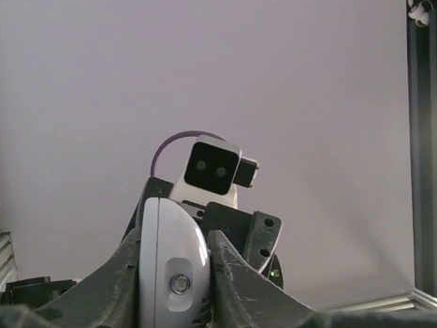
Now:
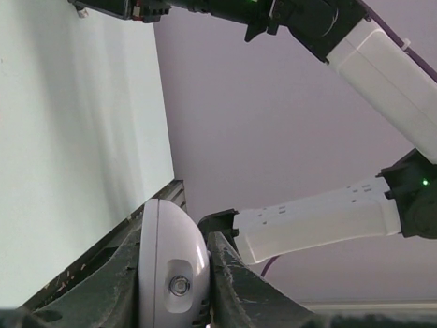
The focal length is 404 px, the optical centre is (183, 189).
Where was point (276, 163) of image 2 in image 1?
[106, 209]
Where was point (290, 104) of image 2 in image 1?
[116, 153]
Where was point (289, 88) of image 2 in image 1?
[114, 138]
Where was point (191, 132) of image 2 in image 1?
[16, 182]
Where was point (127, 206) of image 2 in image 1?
out of view
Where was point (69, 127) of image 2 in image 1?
out of view
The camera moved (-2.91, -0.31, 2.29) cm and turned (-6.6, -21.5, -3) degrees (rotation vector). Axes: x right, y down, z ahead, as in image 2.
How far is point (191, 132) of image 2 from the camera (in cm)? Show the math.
Same point in image 1: (16, 182)
Lens distortion: small
Without the rotation = (16, 182) rotated by (6.6, 21.5, 3) degrees = (177, 133)
Shift in x = 177 − 191 = -14 px
Pixels from centre = 177 − 183 = -6 px
Depth = (focal length × move right − pixels from centre × move ahead) ÷ shift = (404 × (-2.91) − (-6) × 2.29) ÷ (-14) = (-1175.64 − (-13.74)) ÷ (-14) = -1161.9 ÷ (-14) = 83.0 cm
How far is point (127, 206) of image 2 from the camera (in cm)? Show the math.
Same point in image 1: out of view, so can't triangulate
Depth ≈ 56.6 cm
